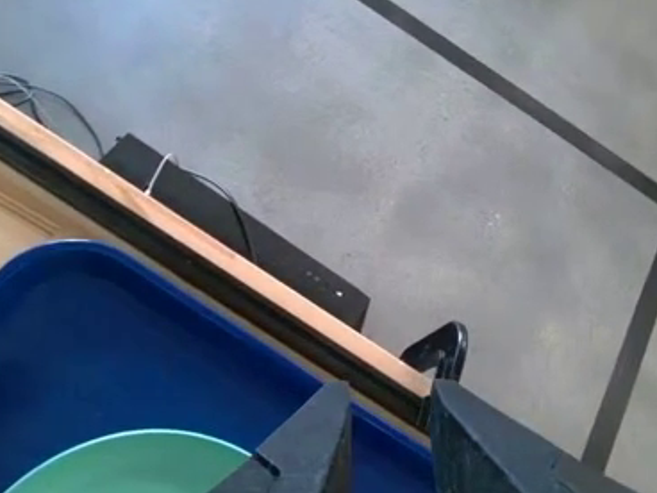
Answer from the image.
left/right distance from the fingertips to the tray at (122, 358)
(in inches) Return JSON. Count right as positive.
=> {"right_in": -7.0}
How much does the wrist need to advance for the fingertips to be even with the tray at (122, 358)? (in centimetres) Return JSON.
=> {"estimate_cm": 30.3}
